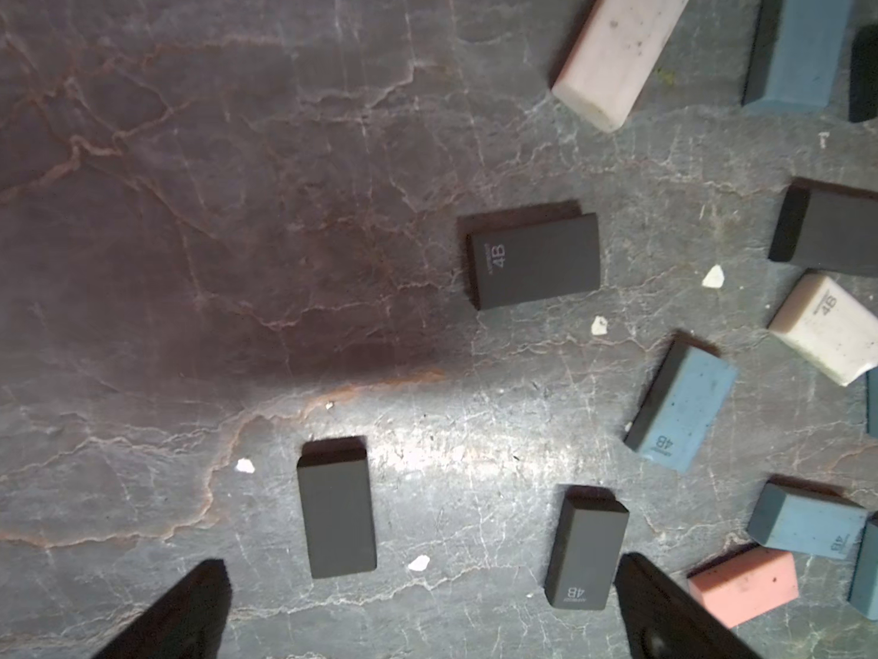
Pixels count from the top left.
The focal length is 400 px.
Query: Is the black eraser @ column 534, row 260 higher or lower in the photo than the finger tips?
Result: higher
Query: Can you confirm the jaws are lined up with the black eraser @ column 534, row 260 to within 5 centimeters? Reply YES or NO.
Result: NO
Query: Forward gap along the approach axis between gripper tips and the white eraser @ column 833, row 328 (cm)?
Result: 7.8
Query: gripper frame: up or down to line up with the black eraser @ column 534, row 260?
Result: up
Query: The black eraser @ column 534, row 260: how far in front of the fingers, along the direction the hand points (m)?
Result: 0.071
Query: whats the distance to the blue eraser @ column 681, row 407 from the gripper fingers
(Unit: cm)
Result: 12.0
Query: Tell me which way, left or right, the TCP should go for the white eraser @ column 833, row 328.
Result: right
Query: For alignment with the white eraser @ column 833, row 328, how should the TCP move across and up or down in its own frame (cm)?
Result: right 16.0, up 2.6
